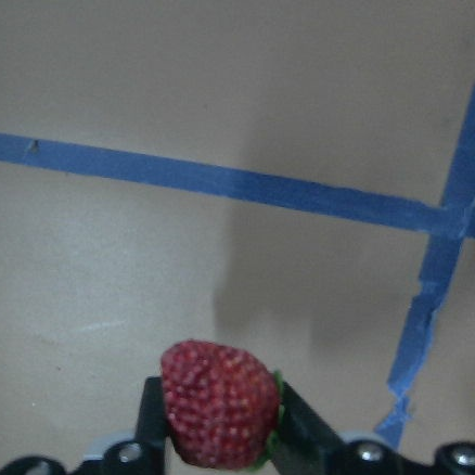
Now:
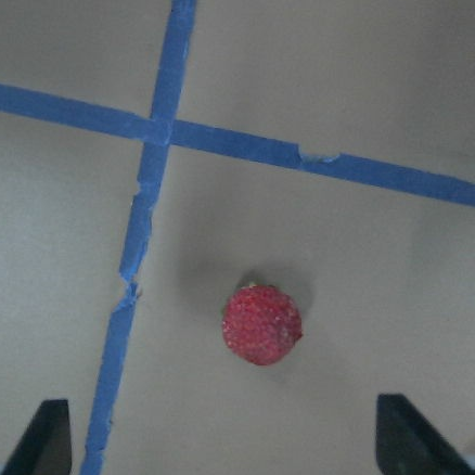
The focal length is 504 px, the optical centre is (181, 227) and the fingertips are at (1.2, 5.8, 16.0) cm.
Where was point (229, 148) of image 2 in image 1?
out of view
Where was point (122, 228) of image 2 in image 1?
[395, 334]
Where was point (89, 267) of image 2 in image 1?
[350, 377]
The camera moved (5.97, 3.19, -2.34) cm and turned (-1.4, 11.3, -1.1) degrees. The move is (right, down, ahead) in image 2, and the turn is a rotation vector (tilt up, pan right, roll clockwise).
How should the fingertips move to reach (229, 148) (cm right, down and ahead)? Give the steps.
In image 1: out of view, so can't triangulate
Depth by eye ≈ 19.3 cm
Right of the camera = (x - centre x) * depth / focal length = (229 - 181) * 19.3 / 504 = 1.8 cm
Down from the camera = (y - centre y) * depth / focal length = (148 - 227) * 19.3 / 504 = -3.0 cm
Offset = (right, down, depth) - fingertips = (1.8, -3.0, 19.3) - (1.2, 5.8, 16.0) = (0.6, -8.8, 3.3) cm
If I closed now, would that point be between the fingertips? no
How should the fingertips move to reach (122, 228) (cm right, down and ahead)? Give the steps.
In image 1: (395, 334)
Lens distortion: small
With the camera's turn undone = (395, 334) rotated by (1.4, -11.3, 1.1) degrees = (283, 318)
Parallax in x = 283 - 122 = 161 px
Pixels from centre = 283 - 181 = 102 px
Depth = (focal length * move right - pixels from centre * move ahead) / parallax = (504 * 5.97 - 102 * (-2.34)) / 161 = (3008.88 - (-238.68)) / 161 = 3247.56 / 161 = 20.2 cm
Right of the camera = (x - centre x) * depth / focal length = (122 - 181) * 20.2 / 504 = -2.4 cm
Down from the camera = (y - centre y) * depth / focal length = (228 - 227) * 20.2 / 504 = 0.0 cm
Offset = (right, down, depth) - fingertips = (-2.4, 0.0, 20.2) - (1.2, 5.8, 16.0) = (-3.6, -5.8, 4.2) cm
If I closed now, would that point be between the fingertips? no
